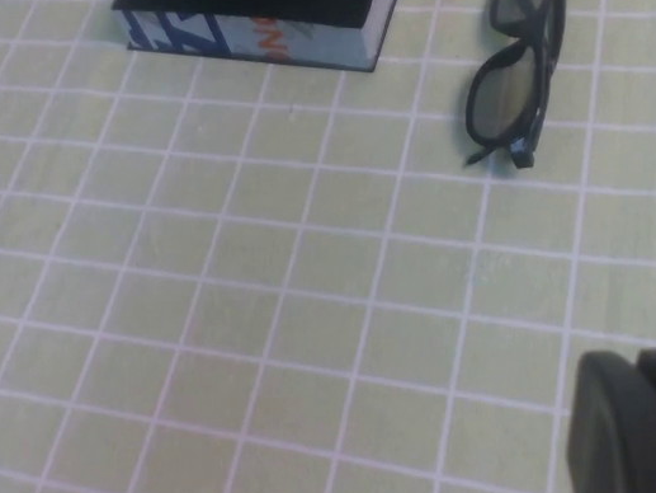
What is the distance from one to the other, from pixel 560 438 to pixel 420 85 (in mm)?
213

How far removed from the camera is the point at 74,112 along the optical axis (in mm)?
494

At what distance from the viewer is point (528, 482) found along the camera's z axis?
333 mm

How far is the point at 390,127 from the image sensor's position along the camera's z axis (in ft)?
1.430

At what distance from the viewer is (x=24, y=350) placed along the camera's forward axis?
1.375ft

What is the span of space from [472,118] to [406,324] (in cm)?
12.2

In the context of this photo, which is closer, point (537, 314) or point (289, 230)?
point (537, 314)

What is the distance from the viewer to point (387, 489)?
34.4cm

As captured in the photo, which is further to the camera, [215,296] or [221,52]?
[221,52]

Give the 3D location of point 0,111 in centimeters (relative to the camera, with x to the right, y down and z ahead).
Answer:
(-21.1, -8.7, 50.8)

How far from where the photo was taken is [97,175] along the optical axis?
18.32 inches

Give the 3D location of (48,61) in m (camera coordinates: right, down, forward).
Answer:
(-0.184, -0.122, 0.520)

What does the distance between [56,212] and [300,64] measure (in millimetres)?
170

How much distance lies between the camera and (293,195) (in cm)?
42.9

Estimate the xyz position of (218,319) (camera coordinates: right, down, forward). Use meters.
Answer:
(-0.057, 0.038, 0.402)

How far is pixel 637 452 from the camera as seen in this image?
0.084m

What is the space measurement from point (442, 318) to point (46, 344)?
213 mm

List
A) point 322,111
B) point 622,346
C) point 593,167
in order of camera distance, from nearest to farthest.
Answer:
1. point 622,346
2. point 593,167
3. point 322,111

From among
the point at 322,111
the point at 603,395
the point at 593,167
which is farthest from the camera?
the point at 322,111

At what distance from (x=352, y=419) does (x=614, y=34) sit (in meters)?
0.256

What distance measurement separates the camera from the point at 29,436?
39.4 centimetres

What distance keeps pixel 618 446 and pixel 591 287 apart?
11.57 inches

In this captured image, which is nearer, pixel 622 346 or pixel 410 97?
pixel 622 346
